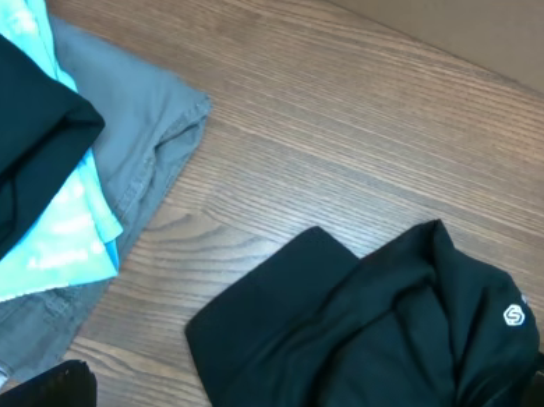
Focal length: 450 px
The straight-line distance between the gripper tips and the dark fabric at (364, 360) is 0.301 m.
